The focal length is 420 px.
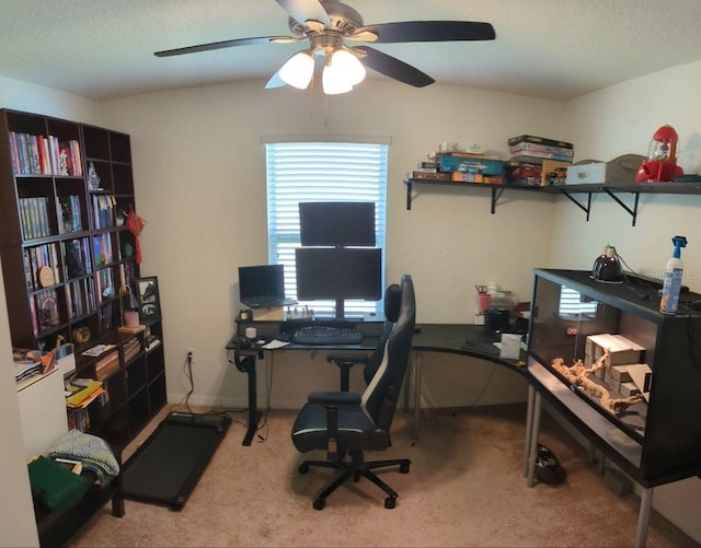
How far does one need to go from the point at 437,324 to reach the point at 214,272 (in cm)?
179

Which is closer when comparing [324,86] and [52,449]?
[324,86]

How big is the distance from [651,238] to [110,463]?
121 inches

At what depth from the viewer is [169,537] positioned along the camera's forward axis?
2105mm

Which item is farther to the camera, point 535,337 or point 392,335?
point 535,337

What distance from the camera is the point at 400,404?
3404 mm

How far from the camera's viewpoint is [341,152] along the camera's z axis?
3.14 meters

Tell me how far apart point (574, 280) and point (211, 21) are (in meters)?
2.13

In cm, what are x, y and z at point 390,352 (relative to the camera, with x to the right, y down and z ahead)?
(19, 38, 204)

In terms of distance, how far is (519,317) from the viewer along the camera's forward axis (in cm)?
311

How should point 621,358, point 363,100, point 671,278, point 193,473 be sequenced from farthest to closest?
point 363,100 > point 193,473 > point 621,358 > point 671,278

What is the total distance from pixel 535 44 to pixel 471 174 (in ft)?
3.26

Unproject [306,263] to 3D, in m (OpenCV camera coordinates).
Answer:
(-0.31, -0.08, 2.95)

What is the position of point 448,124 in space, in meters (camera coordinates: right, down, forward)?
(0.72, -1.10, 3.07)

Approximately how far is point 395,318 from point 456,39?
1354 mm

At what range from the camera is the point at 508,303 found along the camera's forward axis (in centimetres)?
326

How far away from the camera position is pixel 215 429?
3.01 m

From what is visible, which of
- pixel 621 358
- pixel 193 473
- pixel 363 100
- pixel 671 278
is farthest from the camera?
pixel 363 100

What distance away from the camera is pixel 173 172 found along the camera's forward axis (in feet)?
10.2

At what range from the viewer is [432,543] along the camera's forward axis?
6.85ft

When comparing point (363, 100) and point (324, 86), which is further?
point (363, 100)

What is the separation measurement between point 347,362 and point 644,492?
158cm

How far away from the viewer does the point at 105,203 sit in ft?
9.34
